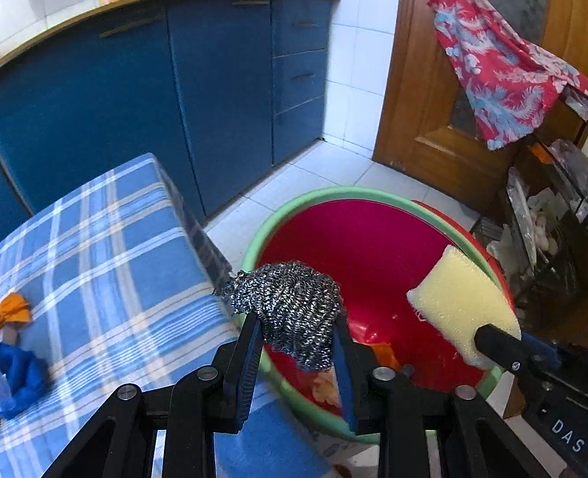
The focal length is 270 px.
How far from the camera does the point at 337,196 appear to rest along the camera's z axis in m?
0.280

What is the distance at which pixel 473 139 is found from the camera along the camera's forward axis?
875mm

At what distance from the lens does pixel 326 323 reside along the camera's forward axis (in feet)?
0.359

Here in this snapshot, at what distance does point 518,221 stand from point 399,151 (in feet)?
2.261

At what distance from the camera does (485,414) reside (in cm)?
4.8

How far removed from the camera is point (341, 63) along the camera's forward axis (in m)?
1.031

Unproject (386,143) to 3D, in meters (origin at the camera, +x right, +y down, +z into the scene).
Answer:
(0.424, -0.447, 1.152)

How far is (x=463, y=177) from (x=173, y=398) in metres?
1.263

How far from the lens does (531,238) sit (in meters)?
0.525

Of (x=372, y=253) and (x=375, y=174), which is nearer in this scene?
(x=372, y=253)

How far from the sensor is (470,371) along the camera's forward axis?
184 mm

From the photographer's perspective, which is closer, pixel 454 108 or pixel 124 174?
pixel 124 174

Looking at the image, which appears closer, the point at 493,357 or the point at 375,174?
the point at 493,357

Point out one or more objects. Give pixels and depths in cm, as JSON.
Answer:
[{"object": "blue checked table", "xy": [128, 267], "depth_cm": 19.6}, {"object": "wooden door", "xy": [413, 82], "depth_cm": 88.1}, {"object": "sponge", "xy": [458, 302], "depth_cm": 15.3}, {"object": "steel wool scrubber", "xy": [290, 302], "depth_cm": 11.5}]

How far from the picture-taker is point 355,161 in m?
1.267

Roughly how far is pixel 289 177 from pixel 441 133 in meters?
0.689

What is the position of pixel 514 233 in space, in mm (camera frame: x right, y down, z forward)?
(601, -22, 562)

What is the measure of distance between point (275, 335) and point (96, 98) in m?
0.625
